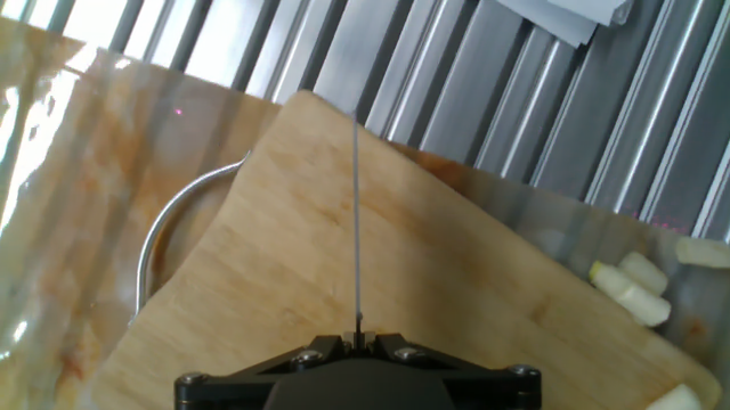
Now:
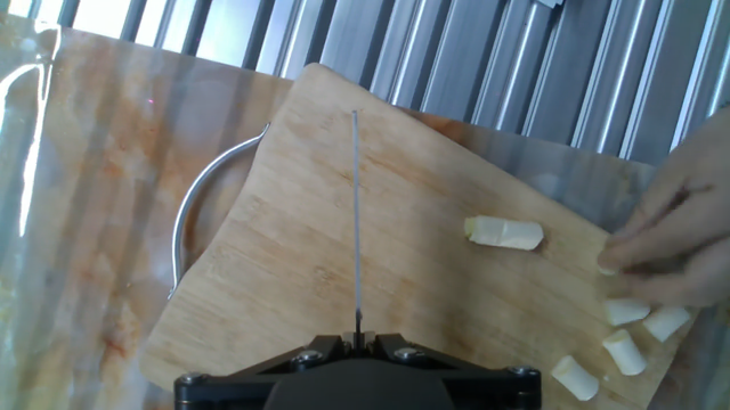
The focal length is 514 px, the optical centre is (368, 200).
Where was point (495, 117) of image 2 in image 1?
[501, 162]
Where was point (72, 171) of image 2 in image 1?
[47, 181]
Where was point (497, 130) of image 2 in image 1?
[501, 177]
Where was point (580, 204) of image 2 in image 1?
[588, 267]
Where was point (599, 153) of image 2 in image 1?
[615, 212]
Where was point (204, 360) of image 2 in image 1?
[156, 394]
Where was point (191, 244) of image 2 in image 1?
[159, 268]
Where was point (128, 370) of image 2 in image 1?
[83, 393]
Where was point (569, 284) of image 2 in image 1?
[565, 357]
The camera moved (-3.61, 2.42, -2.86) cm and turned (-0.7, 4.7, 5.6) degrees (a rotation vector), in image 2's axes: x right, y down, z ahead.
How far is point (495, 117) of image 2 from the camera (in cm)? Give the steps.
In image 1: (501, 162)
Lens distortion: small
Without the rotation = (501, 162) rotated by (0.7, -4.7, -5.6) degrees = (452, 146)
Shift in x = 452 - 495 = -43 px
Pixels from centre = 452 - 368 = 84 px
Depth = (focal length · move right - pixels from centre · move ahead) / shift = (514 · (-3.61) - 84 · (-2.86)) / (-43) = (-1855.54 - (-240.24)) / (-43) = -1615.3 / (-43) = 37.6 cm
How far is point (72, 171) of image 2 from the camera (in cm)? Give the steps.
In image 1: (47, 181)
Lens distortion: small
Without the rotation = (47, 181) rotated by (0.7, -4.7, -5.6) degrees = (-16, 209)
Shift in x = -16 - 72 = -88 px
Pixels from centre = -16 - 368 = -384 px
Depth = (focal length · move right - pixels from centre · move ahead) / shift = (514 · (-3.61) - (-384) · (-2.86)) / (-88) = (-1855.54 - 1098.24) / (-88) = -2953.78 / (-88) = 33.6 cm
